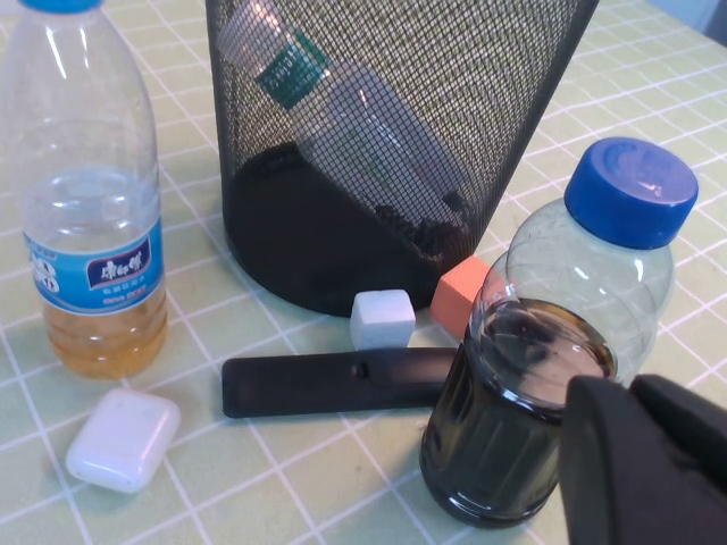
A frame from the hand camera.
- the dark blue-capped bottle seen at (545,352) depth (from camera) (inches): 10.3
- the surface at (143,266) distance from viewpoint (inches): 13.1
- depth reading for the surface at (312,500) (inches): 13.8
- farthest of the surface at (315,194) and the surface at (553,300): surface at (315,194)
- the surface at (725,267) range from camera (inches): 20.8
